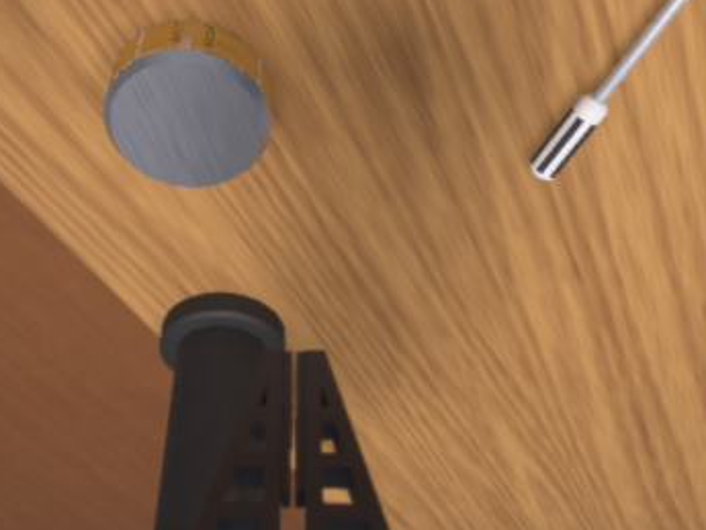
depth difference (the surface at [594, 393] farther than the can at [189, 105]) ... 257 mm
the screwdriver at [596, 101] observed depth ... 433 mm
the surface at [469, 31] camera depth ... 413 mm
